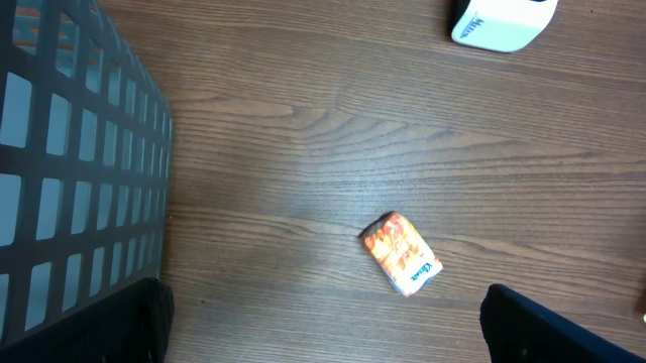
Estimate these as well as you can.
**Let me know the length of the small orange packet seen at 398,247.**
roughly 82 mm

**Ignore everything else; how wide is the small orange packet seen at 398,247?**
roughly 50 mm

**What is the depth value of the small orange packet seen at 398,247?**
roughly 337 mm

